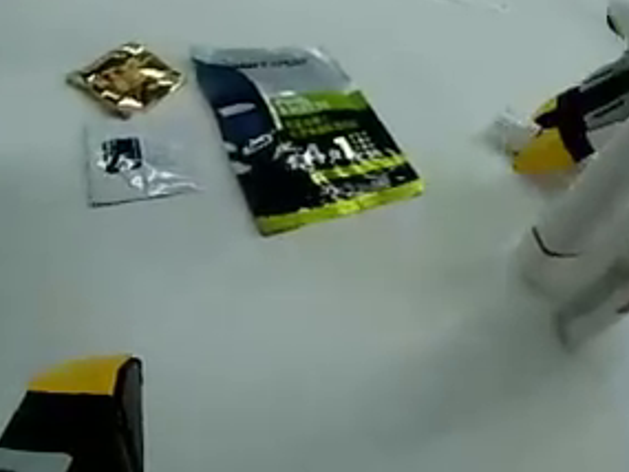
Input: Could you estimate how far pixel 232,270 is from the camera? Roughly is fine.
Output: Approx. 233 mm
Input: Which lies at a shorter distance from the camera: pixel 182,323 or pixel 23,113?
Output: Pixel 182,323
Input: camera to pixel 171,38 longer than camera to pixel 60,153? Return a boolean.
Output: True
Input: Report the depth value at pixel 135,279. Roughly is fine.
Output: Approx. 216 mm
Input: How far away from the viewer does pixel 407,409 sit? Roughly is fine.
Output: Approx. 211 mm
Input: How far off is pixel 232,270 from pixel 171,38? Roughly is fine.
Output: Approx. 200 mm
